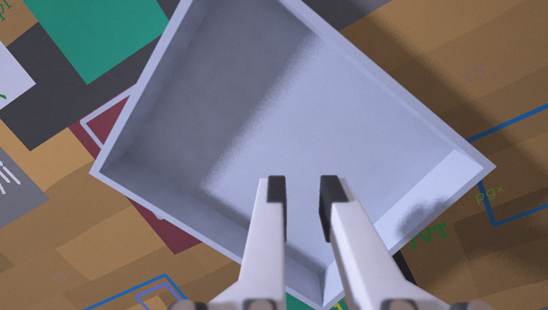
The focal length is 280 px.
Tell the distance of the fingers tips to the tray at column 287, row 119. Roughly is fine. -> 2 inches
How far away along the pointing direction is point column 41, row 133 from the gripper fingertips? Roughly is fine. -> 2 inches
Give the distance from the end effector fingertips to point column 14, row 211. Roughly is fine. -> 8 inches
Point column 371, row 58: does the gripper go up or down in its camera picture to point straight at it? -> Up
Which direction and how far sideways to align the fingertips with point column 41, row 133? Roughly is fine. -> 6 inches left
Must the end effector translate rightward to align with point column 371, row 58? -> Yes
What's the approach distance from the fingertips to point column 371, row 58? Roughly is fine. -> 2 inches
